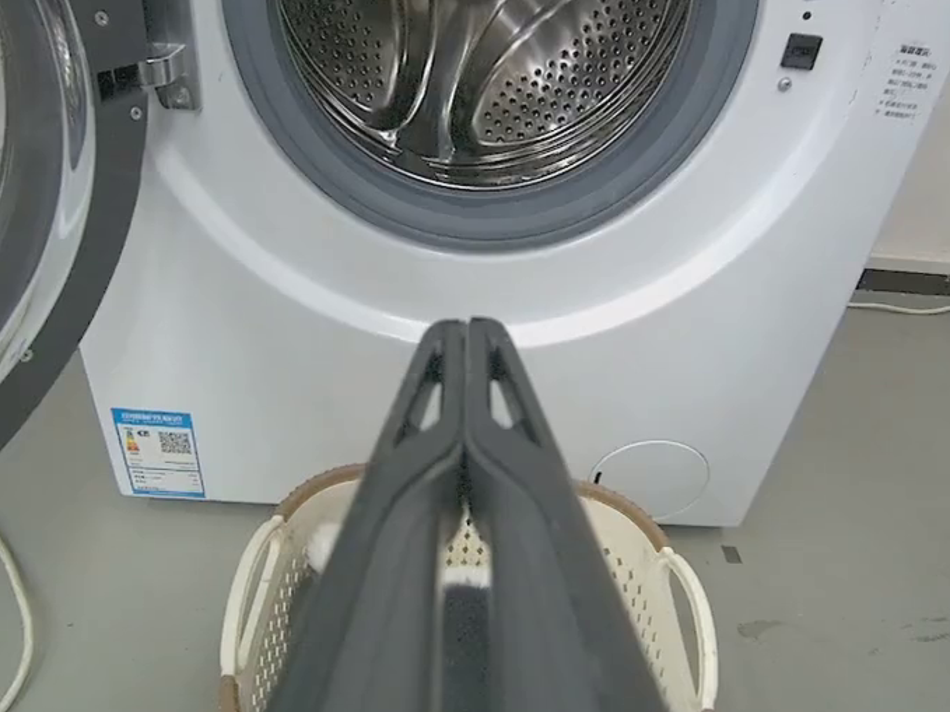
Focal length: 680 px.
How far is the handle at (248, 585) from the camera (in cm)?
41.9
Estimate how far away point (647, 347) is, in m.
0.547
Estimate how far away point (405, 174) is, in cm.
51.3
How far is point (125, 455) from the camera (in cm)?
60.4
